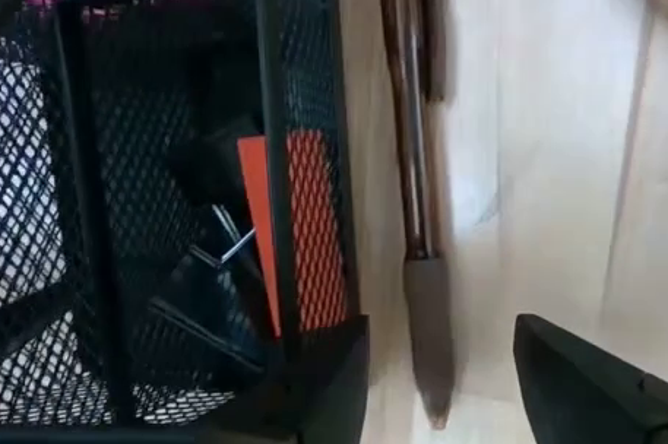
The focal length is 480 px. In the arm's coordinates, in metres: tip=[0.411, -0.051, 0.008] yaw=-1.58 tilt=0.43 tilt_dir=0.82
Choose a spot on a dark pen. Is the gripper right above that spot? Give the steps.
Dark pen: pixel (421, 281)
Where the gripper would land: (456, 328)
Gap right in the picture: about -0.008 m
Gap up in the picture: about 0.012 m
Picture right, in the arm's axes = (cos(yaw), sin(yaw)) = (cos(-1.58), sin(-1.58)) = (-0.009, -1.000)
Picture up, in the arm's axes = (-sin(yaw), cos(yaw)) = (1.000, -0.009)
Move = gap right * picture right + gap up * picture up = -0.008 * (-0.009, -1.000) + 0.012 * (1.000, -0.009) = (0.012, 0.008) m
Target = tip + move = (0.411, -0.051) + (0.012, 0.008) = (0.423, -0.043) m
Distance to move = sqrt(0.012^2 + 0.008^2) = 0.014 m
Lined up (within 0.02 m)? 0.014 < 0.02, so yes
